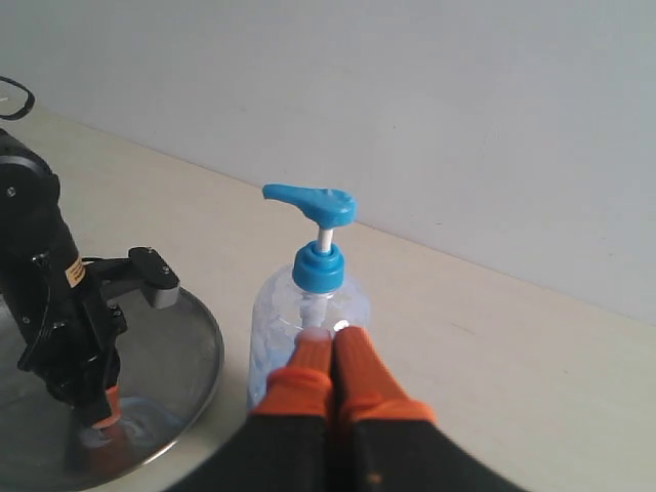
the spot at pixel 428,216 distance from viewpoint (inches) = 28.4
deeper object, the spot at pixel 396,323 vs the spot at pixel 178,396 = spot at pixel 396,323
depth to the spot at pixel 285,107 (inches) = 28.8
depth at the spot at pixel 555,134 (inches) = 23.3
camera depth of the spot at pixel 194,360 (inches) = 20.5
